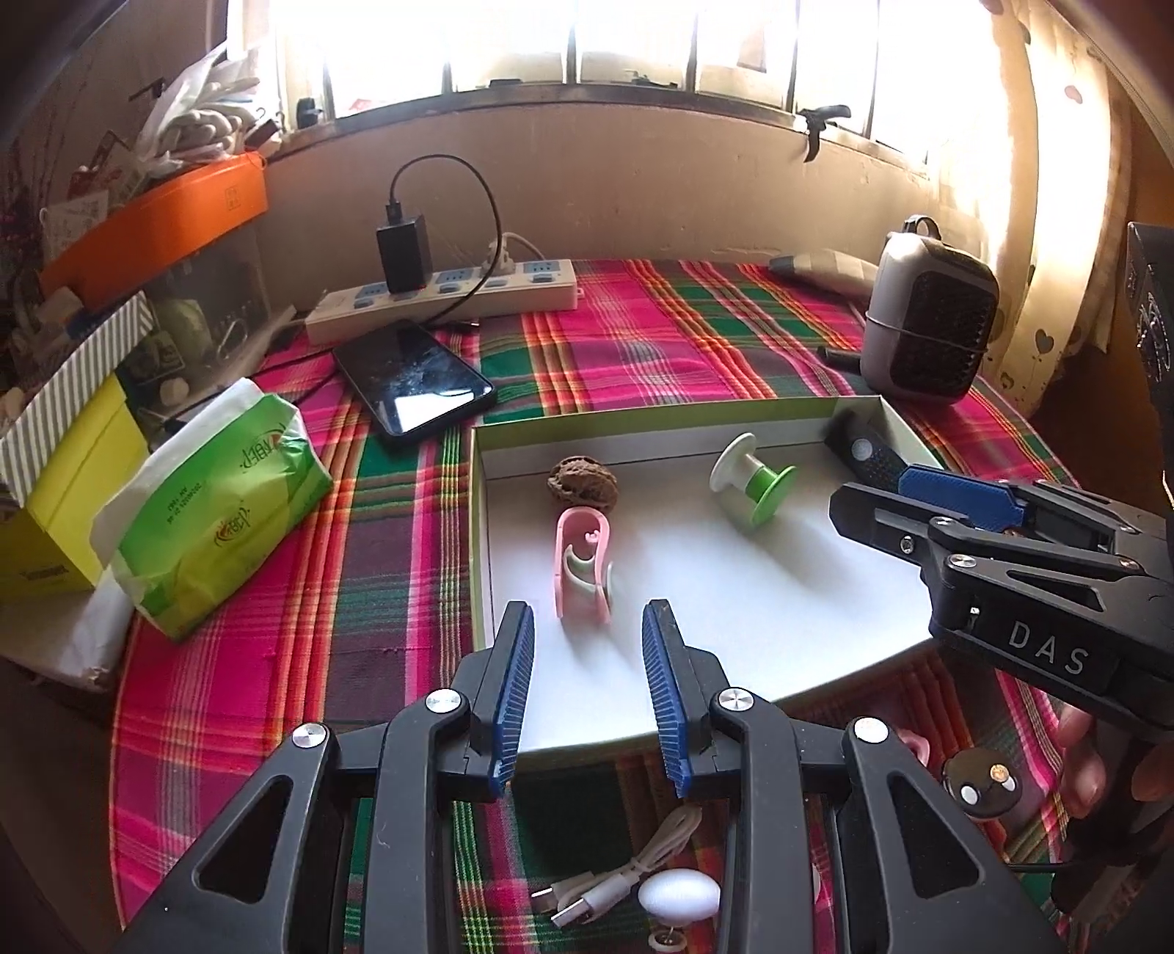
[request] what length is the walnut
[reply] About 3.1cm
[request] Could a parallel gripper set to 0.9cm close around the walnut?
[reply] No
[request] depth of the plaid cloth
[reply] About 17.4cm
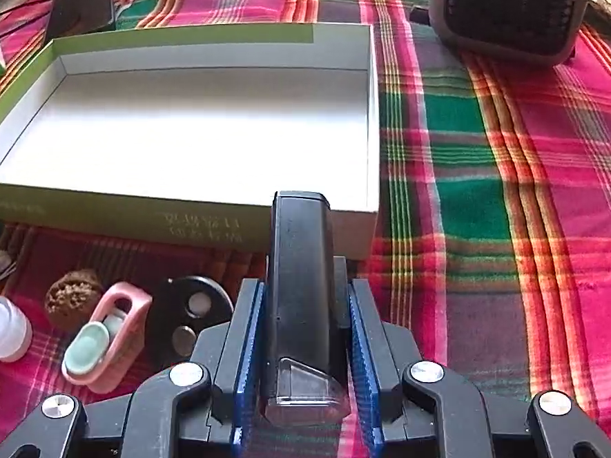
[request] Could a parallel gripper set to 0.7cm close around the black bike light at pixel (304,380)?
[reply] No
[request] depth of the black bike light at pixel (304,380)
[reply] About 8.9cm
